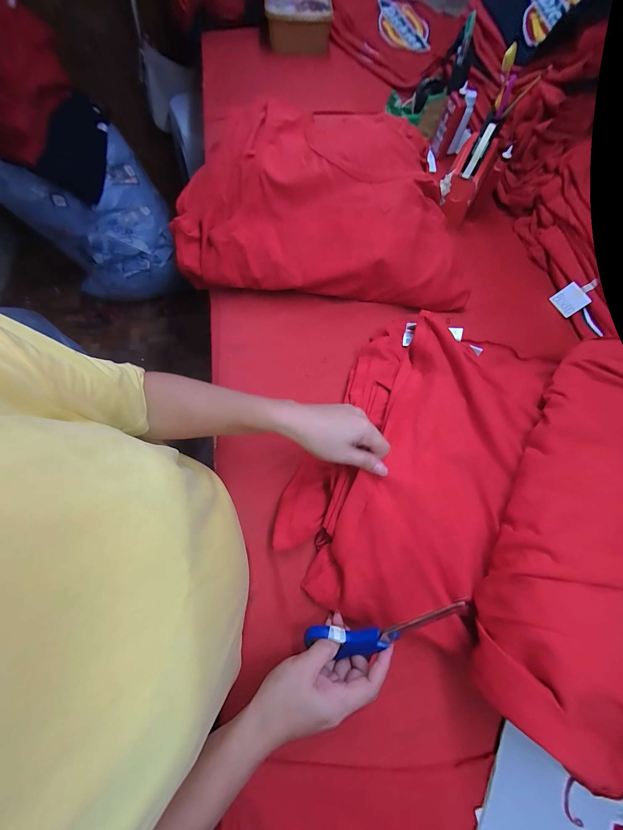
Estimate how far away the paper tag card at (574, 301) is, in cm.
50.4
